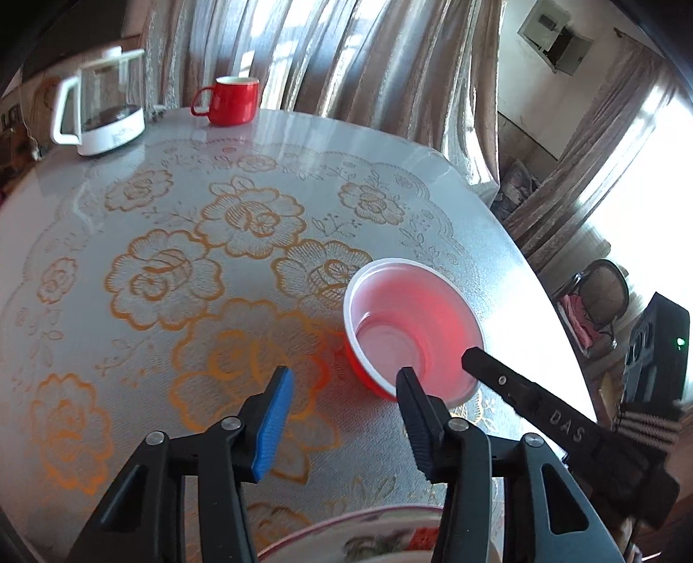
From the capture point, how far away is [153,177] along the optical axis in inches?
9.48

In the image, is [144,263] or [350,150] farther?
[350,150]

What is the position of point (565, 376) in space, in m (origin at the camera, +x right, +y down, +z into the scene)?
(0.332, 0.110, 0.286)

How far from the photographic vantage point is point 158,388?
0.139 m

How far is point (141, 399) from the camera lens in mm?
130

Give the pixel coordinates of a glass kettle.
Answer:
(102, 108)

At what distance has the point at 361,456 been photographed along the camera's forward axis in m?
0.161

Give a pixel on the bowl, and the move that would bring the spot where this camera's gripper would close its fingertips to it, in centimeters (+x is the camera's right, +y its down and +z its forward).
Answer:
(412,325), offset (5.8, -1.6, 9.1)

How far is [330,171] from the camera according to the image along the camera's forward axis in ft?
1.148

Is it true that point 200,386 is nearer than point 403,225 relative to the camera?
Yes

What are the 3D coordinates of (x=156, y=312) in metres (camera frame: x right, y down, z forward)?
(-0.143, 0.007, 0.166)

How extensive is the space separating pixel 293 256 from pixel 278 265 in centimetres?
1.8

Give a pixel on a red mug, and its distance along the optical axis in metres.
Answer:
(230, 102), 0.321 metres

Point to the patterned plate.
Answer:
[368,533]

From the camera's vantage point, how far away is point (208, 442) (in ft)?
0.210

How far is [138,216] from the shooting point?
204mm

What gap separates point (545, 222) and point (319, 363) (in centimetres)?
232.7

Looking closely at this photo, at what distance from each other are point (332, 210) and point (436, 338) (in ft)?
0.606

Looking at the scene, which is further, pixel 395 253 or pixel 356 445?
pixel 395 253

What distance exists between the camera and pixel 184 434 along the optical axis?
0.429 feet

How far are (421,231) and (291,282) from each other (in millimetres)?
200
